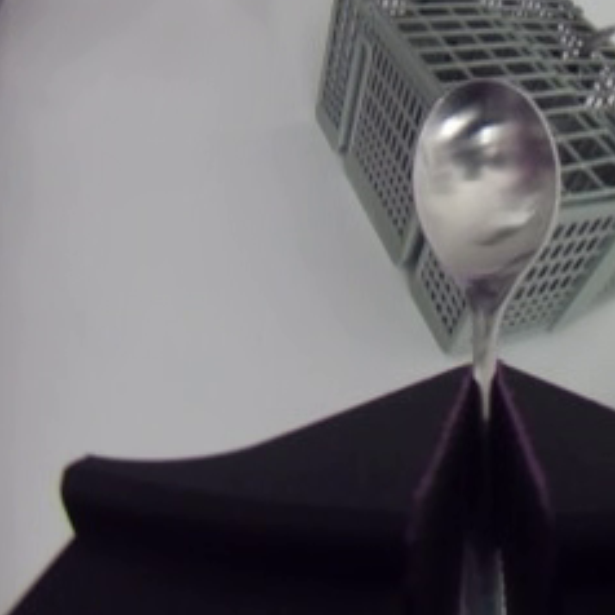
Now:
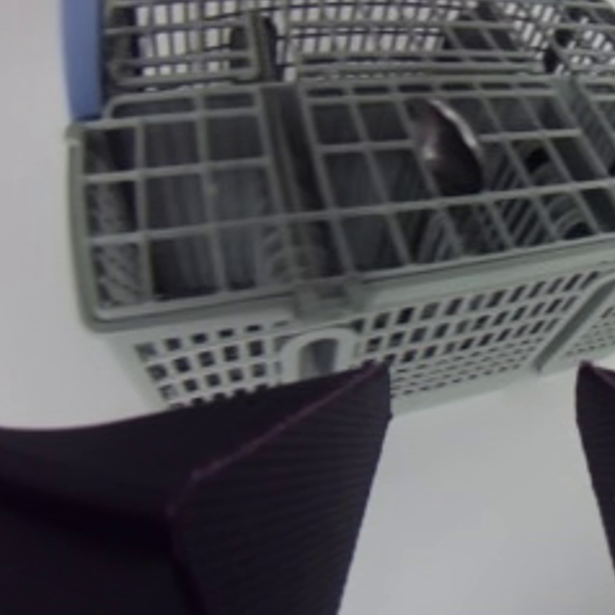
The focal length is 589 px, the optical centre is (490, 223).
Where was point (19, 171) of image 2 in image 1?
[149, 133]
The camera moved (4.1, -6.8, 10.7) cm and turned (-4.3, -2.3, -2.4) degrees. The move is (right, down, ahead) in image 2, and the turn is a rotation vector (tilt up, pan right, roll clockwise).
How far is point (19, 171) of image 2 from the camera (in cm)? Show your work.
Same point in image 1: (149, 133)
Lens distortion: too large to triangulate
Depth by eye ≈ 23.9 cm
